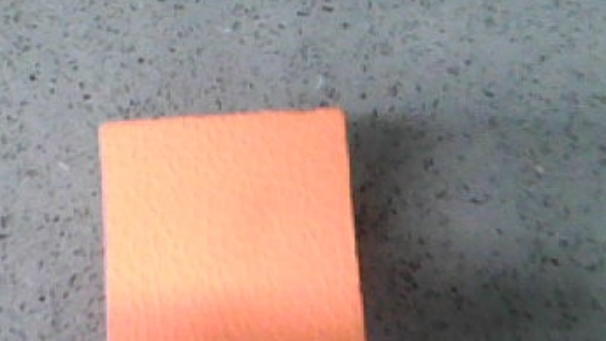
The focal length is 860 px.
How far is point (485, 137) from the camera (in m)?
0.269
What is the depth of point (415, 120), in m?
0.271
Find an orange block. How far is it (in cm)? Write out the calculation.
Position in the image: (234, 273)
Edge pixels: (106, 249), (353, 235)
Span in pixels = sqrt((353 - 106)^2 + (249 - 235)^2) = 247 px
Real span: about 5.8 cm
Depth = focal length * real span / span in pixels = 860 * 5.8 / 247 = 20.2 cm
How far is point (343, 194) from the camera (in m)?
0.205
